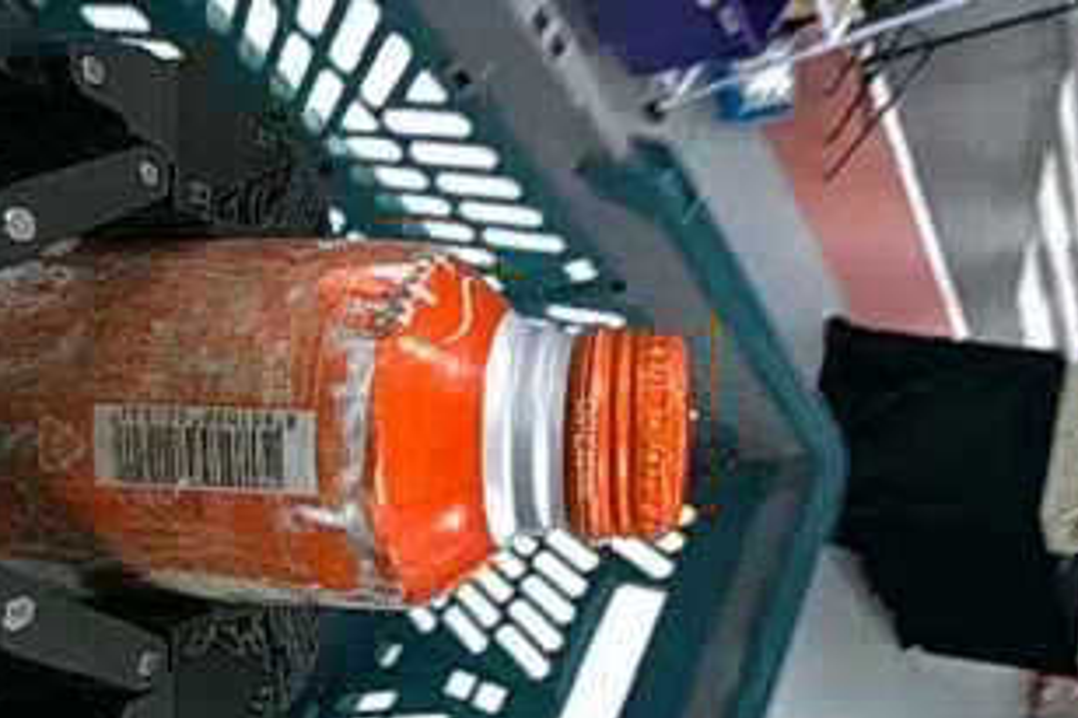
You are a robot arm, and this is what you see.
Q: Would the barcode seen at 197,446 be right of centre in a horizontally flipped copy of this image?
A: yes
Q: Which half of the photo would a careless crop have to discard to lose the orange bottle seen at 288,422, left or right?
A: left
Q: To reach the orange bottle seen at 288,422 from the image centre, should the gripper move away from or towards the image's right edge?
A: away from
